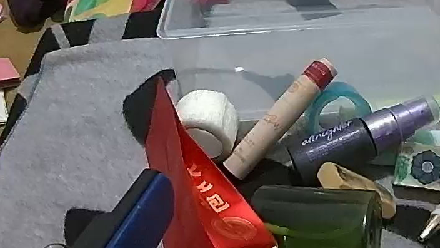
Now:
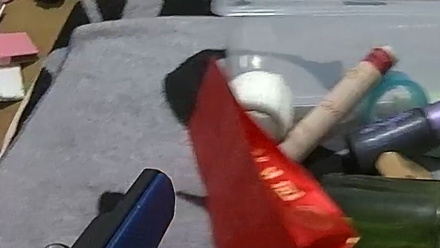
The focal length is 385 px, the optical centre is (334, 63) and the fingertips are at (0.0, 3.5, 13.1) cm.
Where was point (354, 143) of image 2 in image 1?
[295, 155]
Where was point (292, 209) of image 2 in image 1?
[218, 221]
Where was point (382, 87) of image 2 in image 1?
[323, 99]
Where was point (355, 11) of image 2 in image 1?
[305, 25]
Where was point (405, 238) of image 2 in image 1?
[340, 247]
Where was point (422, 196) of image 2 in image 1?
[352, 206]
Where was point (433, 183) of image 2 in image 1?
[365, 192]
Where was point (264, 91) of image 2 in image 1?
[206, 109]
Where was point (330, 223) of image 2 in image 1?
[253, 233]
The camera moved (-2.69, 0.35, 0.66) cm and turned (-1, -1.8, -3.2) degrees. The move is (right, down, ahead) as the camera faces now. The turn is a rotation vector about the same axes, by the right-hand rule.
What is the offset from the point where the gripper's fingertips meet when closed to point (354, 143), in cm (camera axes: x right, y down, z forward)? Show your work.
Match in image 1: (295, 155)
Lens distortion: small
Corrected for the turn = (295, 155) rotated by (1, 1.8, 3.2) degrees = (302, 146)
Disparity in x = 302 - 354 = -52 px
Pixels from centre = 302 - 334 = -32 px
Depth = (focal length * move right - pixels from centre * move ahead) / disparity = (385 * (-2.69) - (-32) * 0.66) / (-52) = (-1035.65 - (-21.12)) / (-52) = -1014.53 / (-52) = 19.5 cm
Right of the camera ~ 1.1 cm
Down from the camera ~ 4.2 cm
Offset = (right, down, depth) - fingertips = (1.1, 4.2, 19.5) - (0.0, 3.5, 13.1) = (1.1, 0.7, 6.4) cm
Is that point where the fingertips would close? no
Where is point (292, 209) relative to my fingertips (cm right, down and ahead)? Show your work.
Match in image 1: (218, 221)
Lens distortion: too large to triangulate
Depth by eye ~ 12.3 cm
Right of the camera ~ -1.4 cm
Down from the camera ~ 4.9 cm
Offset = (right, down, depth) - fingertips = (-1.4, 4.9, 12.3) - (0.0, 3.5, 13.1) = (-1.4, 1.4, -0.8) cm
Is that point where the fingertips would close? maybe
